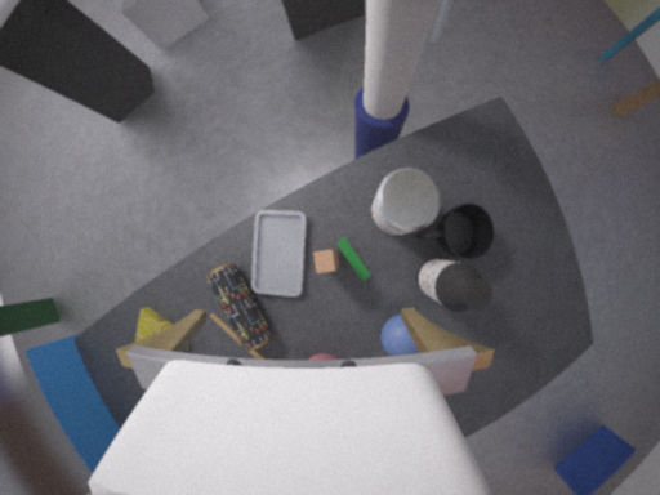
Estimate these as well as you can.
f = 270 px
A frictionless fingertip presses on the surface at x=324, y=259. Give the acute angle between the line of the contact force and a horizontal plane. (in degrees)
roughly 90°

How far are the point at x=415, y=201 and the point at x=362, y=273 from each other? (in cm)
roughly 14.7 cm

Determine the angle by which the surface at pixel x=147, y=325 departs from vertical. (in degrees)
roughly 89°

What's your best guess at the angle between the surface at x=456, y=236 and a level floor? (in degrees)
roughly 0°

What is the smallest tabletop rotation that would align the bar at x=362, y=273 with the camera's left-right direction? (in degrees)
roughly 56°

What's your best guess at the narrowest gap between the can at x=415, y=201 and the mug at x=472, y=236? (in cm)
roughly 0.6 cm

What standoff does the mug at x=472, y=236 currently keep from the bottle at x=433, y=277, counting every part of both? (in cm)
roughly 0.9 cm

